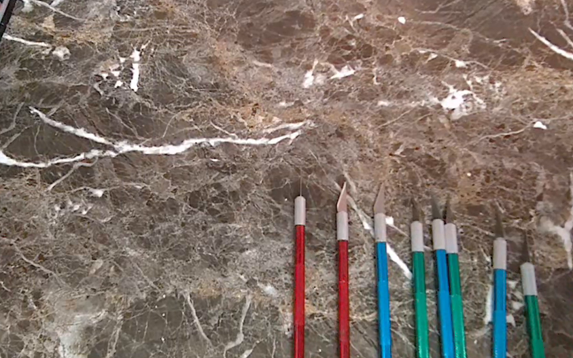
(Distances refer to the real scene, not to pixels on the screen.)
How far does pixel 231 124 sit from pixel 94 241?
5.40 inches

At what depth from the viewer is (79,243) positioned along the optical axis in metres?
0.328

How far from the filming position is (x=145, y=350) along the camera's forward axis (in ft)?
0.989

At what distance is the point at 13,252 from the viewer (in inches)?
12.74

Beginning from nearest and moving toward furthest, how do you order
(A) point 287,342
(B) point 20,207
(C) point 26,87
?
(A) point 287,342 < (B) point 20,207 < (C) point 26,87

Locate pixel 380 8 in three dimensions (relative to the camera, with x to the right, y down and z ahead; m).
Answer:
(0.079, -0.139, 0.422)

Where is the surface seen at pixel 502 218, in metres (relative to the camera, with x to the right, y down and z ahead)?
(0.154, 0.028, 0.350)

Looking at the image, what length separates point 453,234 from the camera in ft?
1.106

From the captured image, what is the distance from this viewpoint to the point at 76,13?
412mm

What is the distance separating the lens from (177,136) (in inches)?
14.45

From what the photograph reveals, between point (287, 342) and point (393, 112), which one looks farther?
point (393, 112)

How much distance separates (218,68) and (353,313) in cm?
21.7

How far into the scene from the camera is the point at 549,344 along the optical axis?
12.46 inches

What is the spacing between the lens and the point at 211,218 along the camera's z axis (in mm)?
341

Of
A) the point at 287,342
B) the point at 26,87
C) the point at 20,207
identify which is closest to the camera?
the point at 287,342

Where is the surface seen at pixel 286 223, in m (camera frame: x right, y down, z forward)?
(-0.003, 0.032, 0.342)

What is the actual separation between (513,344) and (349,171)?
15.6cm

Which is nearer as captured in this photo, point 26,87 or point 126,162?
point 126,162

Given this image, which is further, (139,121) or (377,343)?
(139,121)

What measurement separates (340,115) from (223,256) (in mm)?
143

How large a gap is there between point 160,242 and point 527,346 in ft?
0.853

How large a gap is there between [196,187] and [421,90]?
197mm

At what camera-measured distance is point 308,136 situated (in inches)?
14.61
